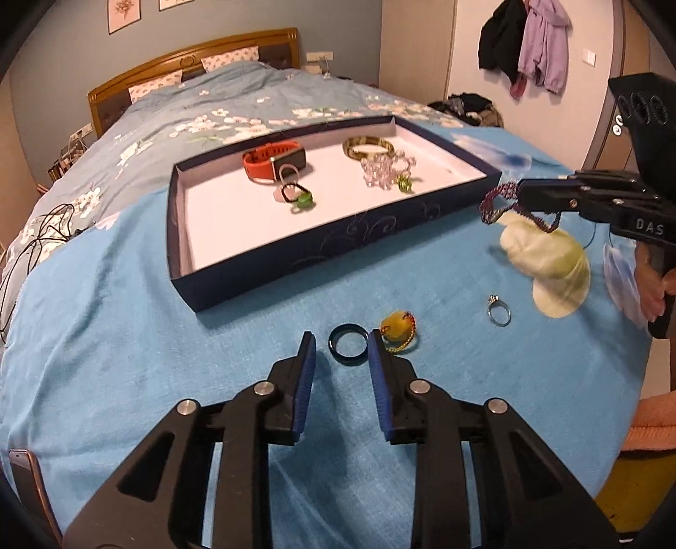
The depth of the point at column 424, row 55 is 150.2cm.
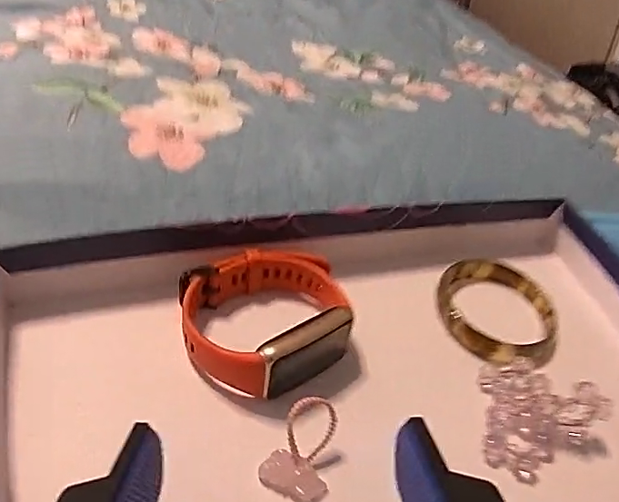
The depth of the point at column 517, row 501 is 18.1cm.
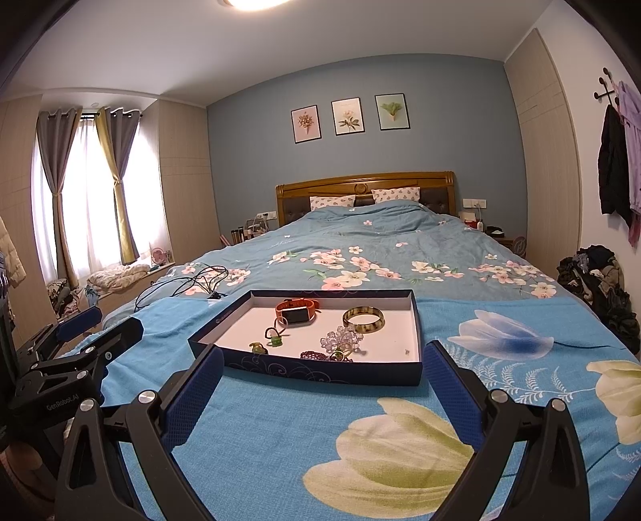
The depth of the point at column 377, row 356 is 28.3cm.
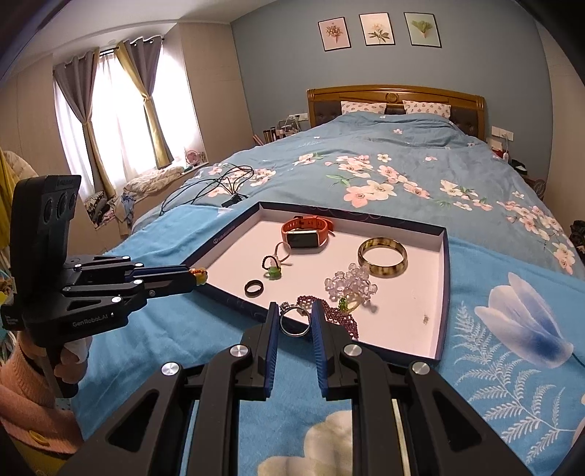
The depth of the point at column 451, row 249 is 24.3cm.
